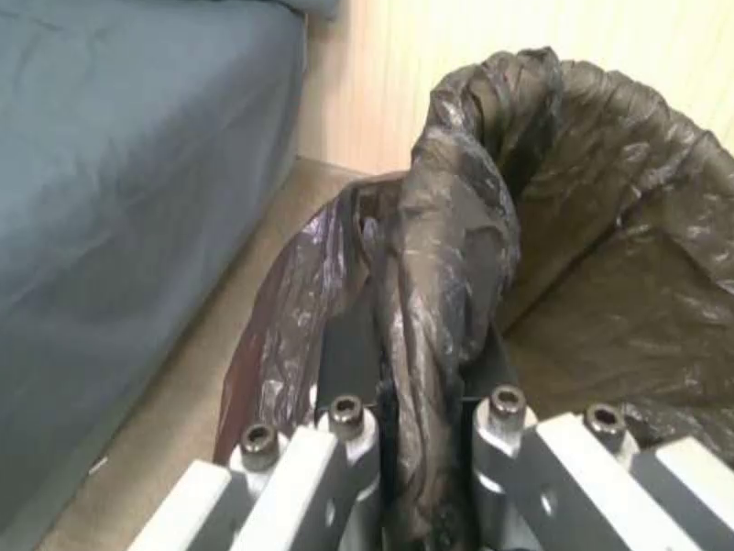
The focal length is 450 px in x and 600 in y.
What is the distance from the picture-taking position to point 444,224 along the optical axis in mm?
126

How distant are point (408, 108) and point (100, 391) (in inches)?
27.00

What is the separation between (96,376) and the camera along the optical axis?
415 mm

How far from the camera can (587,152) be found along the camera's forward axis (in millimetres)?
207

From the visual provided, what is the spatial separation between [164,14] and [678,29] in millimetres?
808

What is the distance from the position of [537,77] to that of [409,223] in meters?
0.097

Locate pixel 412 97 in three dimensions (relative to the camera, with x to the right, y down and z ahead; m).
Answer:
(0.090, -0.264, 0.902)

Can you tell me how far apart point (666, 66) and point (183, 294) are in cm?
81.0

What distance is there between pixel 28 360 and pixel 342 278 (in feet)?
1.019

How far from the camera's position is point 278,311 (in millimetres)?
172

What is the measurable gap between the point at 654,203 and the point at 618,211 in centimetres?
1.6

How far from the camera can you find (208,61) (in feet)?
1.898

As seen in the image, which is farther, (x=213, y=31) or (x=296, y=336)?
(x=213, y=31)

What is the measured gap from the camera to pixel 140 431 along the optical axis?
0.568 metres

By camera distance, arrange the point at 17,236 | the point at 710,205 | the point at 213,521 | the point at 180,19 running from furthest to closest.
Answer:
the point at 180,19 > the point at 17,236 > the point at 710,205 > the point at 213,521

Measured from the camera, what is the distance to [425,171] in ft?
0.468

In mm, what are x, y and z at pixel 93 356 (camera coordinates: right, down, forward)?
(-252, 56, 404)

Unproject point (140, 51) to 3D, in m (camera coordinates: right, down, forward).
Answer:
(-0.291, -0.215, 0.573)

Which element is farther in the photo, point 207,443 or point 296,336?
point 207,443

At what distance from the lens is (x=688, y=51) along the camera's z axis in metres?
0.743

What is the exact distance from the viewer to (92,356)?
1.325ft

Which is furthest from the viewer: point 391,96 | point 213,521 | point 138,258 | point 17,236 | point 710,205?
point 391,96

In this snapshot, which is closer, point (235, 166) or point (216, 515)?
point (216, 515)
